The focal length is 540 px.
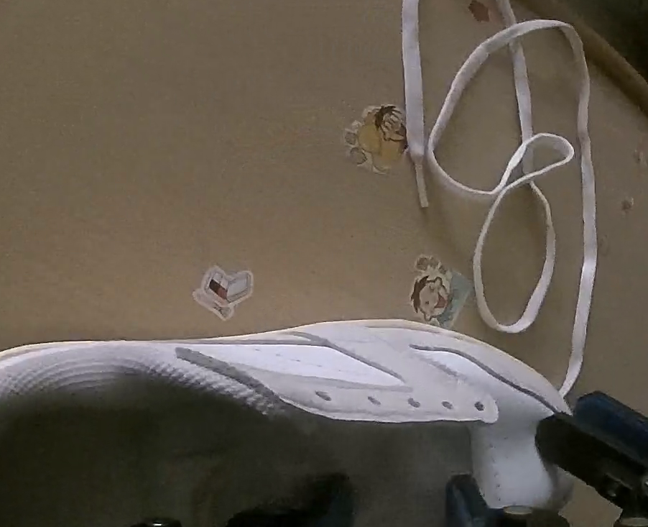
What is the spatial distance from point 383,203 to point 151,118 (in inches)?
3.90

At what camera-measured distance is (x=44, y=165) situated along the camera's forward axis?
0.580 ft

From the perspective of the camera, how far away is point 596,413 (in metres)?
0.19

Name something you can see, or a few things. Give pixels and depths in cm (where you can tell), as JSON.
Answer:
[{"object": "white shoelace", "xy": [507, 170], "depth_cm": 23.7}, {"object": "white shoe", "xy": [125, 395]}, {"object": "tan table", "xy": [125, 149], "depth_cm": 18.8}]

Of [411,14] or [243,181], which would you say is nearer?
[243,181]

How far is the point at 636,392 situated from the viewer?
26.6 centimetres

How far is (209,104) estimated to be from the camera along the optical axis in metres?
0.20

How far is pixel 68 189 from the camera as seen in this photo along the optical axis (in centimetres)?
17.9

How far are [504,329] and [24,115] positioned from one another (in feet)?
0.72

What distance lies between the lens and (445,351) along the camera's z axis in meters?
0.17

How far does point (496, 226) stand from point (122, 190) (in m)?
0.16

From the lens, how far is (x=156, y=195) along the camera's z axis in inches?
7.49

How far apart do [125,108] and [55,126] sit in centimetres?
2.7

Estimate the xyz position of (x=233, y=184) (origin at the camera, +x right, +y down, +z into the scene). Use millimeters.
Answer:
(-34, -30, 201)

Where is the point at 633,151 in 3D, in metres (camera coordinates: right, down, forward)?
(0.184, -0.076, 0.287)

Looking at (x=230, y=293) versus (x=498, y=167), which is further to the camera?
(x=498, y=167)

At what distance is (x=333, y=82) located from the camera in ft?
0.72

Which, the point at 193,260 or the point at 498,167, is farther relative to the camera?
the point at 498,167
